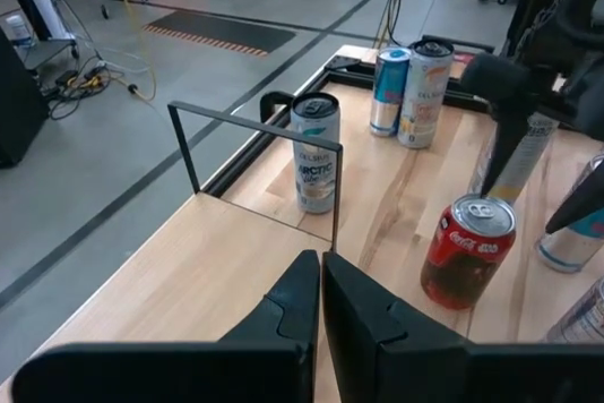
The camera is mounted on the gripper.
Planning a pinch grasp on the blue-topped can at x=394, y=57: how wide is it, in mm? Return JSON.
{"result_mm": 45}
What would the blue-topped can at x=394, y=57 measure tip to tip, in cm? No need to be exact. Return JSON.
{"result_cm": 14}
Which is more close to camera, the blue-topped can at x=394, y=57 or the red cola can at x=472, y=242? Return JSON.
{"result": "red cola can"}
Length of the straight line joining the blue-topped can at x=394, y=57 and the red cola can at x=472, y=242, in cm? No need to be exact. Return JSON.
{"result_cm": 33}
